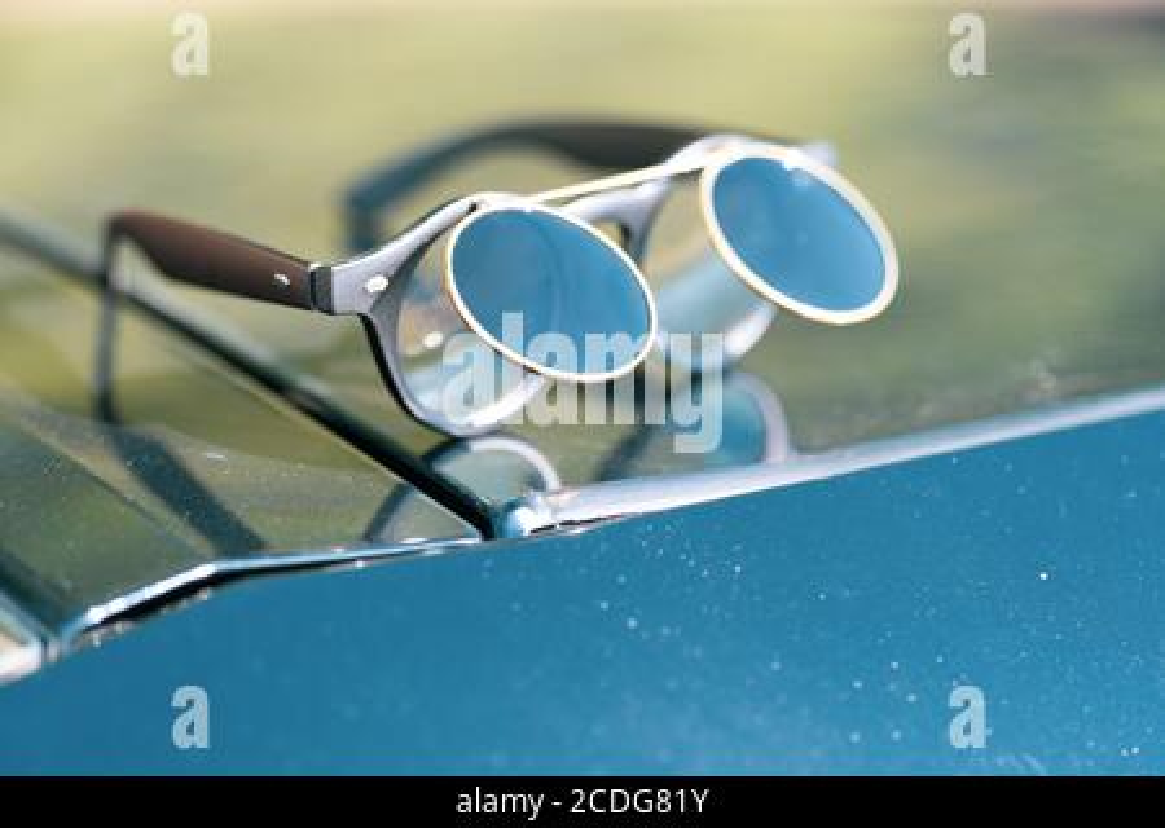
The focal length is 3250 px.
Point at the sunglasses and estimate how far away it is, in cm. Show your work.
Location: (557, 257)
Edges: (107, 280), (884, 226)
Apparent size = √((884 - 107)² + (280 - 226)²) = 779 px
Actual size ≈ 16.7 cm
Depth = focal length · actual size / apparent size = 3250 · 16.7 / 779 = 69.7 cm
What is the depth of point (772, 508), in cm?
64.0
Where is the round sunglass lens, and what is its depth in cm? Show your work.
Location: (550, 293)
Edges: (456, 236), (645, 350)
Apparent size = √((645 - 456)² + (350 - 236)²) = 221 px
Actual size ≈ 4.7 cm
Depth = focal length · actual size / apparent size = 3250 · 4.7 / 221 = 69.1 cm
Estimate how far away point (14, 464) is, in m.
0.66
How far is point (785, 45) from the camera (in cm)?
94.8
